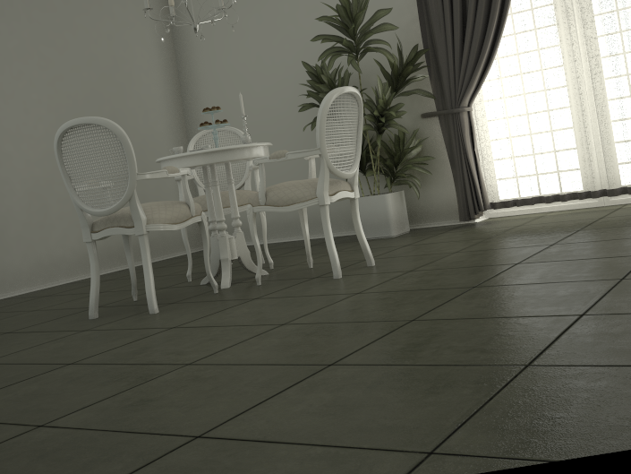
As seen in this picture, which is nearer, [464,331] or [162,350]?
[464,331]

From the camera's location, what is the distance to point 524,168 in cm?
627

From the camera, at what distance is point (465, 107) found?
6210mm

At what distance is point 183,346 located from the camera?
314 cm

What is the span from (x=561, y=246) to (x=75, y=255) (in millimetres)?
4268

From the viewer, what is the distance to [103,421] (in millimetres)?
2225

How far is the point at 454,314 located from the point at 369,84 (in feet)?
14.3

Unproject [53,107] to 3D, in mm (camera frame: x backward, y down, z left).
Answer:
(-6778, -1118, 2280)

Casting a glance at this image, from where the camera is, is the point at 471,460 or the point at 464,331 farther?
the point at 464,331

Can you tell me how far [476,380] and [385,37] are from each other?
5202 mm

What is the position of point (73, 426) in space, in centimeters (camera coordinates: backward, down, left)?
(-222, 51, 66)

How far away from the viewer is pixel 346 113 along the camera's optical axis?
452 cm

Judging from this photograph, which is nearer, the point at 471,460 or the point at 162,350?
the point at 471,460

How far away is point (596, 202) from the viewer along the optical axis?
632 cm

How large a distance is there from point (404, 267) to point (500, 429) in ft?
9.16

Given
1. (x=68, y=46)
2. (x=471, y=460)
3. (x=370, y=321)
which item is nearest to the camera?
(x=471, y=460)

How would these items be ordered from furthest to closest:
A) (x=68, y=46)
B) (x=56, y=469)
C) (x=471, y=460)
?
(x=68, y=46)
(x=56, y=469)
(x=471, y=460)

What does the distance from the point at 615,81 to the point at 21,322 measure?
4402 millimetres

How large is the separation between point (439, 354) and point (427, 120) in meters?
4.57

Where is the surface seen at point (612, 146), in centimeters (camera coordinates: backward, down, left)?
(-588, -68, -222)

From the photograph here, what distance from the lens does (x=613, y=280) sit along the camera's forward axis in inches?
124

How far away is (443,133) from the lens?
650 centimetres

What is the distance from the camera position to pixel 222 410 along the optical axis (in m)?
2.15
